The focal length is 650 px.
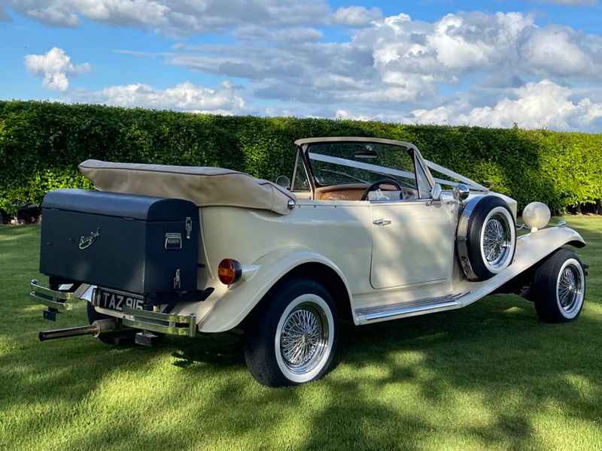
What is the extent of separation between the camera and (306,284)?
13.8 feet

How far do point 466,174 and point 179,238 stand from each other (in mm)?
13852

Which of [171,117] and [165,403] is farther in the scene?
[171,117]

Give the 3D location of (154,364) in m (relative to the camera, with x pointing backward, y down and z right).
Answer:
(-4.58, 0.97, -1.03)

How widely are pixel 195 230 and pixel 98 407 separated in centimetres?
116

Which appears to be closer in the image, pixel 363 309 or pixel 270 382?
pixel 270 382

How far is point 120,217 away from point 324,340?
1583mm

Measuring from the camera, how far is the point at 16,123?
38.9 ft

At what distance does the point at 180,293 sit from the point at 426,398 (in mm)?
1627

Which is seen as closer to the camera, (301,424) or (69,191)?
(301,424)

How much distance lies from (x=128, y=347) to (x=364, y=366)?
182 centimetres

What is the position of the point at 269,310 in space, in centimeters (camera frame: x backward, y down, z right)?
(-402, 53, -20)

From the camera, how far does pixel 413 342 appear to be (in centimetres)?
531

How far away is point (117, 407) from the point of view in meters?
3.76

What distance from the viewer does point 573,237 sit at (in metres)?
6.27

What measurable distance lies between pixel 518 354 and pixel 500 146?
1310cm

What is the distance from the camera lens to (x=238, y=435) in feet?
11.2

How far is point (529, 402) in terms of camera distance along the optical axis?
395cm

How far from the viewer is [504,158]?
17344mm

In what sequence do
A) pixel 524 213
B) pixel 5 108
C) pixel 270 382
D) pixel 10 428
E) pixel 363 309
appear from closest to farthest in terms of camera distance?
pixel 10 428, pixel 270 382, pixel 363 309, pixel 524 213, pixel 5 108

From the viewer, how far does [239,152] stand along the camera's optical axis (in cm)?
1393

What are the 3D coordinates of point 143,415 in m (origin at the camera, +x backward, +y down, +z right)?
(-3.64, 1.06, -0.88)

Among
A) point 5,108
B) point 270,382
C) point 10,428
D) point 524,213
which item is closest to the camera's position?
point 10,428
